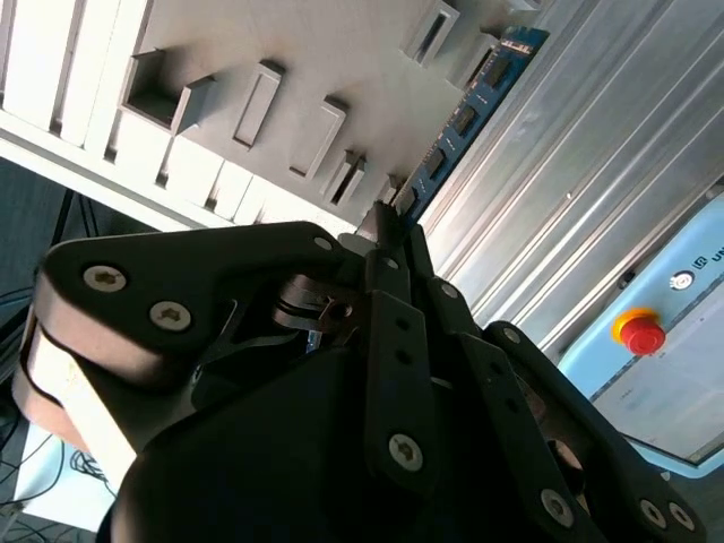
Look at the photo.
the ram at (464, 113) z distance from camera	6 inches.
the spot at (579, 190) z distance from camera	13 inches.
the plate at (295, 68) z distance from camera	11 inches.
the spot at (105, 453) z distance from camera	3 inches.
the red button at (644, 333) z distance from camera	13 inches.
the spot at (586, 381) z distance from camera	15 inches.
